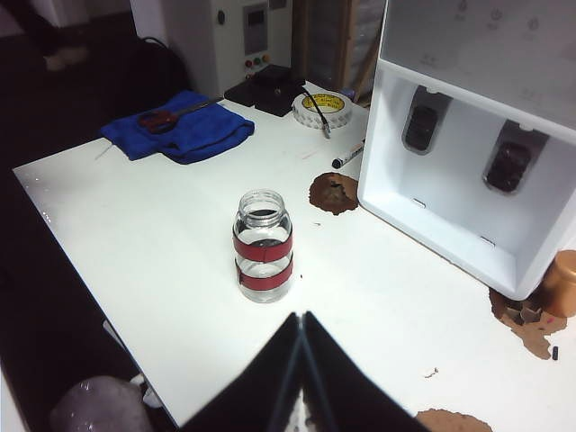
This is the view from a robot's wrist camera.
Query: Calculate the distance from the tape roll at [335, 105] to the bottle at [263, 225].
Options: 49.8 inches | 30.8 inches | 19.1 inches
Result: 19.1 inches
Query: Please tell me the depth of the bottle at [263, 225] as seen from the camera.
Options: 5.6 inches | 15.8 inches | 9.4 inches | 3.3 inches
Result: 15.8 inches
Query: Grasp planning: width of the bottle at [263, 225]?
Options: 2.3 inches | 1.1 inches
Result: 2.3 inches
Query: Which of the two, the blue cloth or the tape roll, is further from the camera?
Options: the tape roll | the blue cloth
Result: the tape roll
